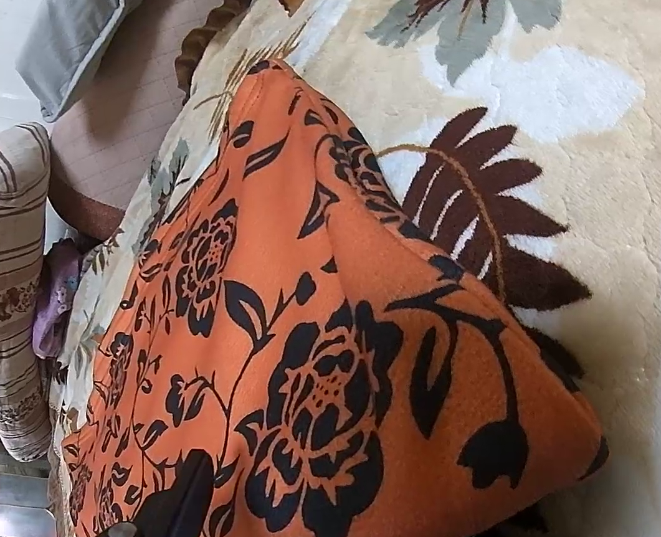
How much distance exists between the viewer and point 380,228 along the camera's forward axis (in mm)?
97

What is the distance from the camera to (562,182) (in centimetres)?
9.6

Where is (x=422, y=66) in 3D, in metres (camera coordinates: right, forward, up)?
(0.043, 0.157, 0.096)

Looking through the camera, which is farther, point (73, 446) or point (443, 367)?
point (73, 446)

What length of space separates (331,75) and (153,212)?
0.30 meters

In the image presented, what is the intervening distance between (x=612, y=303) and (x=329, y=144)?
100mm

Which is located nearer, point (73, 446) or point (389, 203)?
point (389, 203)

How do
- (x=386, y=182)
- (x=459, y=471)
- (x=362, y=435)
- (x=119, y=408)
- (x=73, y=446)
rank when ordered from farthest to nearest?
(x=73, y=446) → (x=119, y=408) → (x=386, y=182) → (x=362, y=435) → (x=459, y=471)

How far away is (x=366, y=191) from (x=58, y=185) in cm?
59.4

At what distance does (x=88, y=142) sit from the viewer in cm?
46.4

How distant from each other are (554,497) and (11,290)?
666mm

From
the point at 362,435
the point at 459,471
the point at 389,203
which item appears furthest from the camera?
the point at 389,203

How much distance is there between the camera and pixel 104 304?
0.48 metres

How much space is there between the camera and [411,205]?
0.464ft

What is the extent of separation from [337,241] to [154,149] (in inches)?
18.79

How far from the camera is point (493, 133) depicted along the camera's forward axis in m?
0.12

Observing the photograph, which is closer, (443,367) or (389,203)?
(443,367)

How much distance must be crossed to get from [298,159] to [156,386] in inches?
6.05

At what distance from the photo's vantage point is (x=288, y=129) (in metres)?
0.16

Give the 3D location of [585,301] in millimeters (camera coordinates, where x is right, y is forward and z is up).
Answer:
(66, 83, -4)

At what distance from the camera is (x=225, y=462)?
125 millimetres

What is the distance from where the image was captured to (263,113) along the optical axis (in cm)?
19.3

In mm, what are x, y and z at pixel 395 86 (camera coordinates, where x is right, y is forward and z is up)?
(32, 166, 88)
